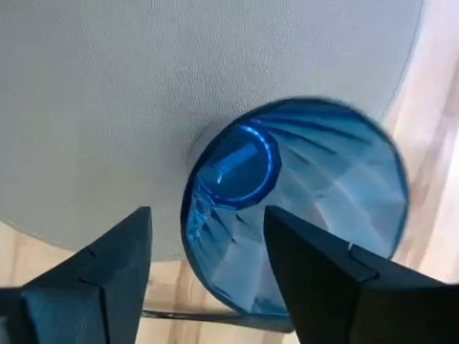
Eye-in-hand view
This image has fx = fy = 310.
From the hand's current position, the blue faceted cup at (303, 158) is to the right.
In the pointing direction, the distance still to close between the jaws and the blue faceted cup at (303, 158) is 0.078 m.
